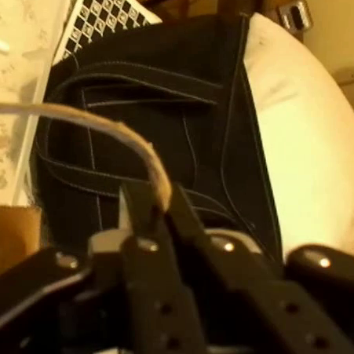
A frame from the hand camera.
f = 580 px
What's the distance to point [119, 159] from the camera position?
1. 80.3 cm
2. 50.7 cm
1.
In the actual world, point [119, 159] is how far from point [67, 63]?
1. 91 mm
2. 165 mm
2.
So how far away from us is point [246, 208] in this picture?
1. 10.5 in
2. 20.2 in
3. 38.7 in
3.
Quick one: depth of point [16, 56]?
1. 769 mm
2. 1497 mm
1.
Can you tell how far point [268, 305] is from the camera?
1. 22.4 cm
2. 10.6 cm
2.
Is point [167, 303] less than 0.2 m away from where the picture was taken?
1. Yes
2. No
1.
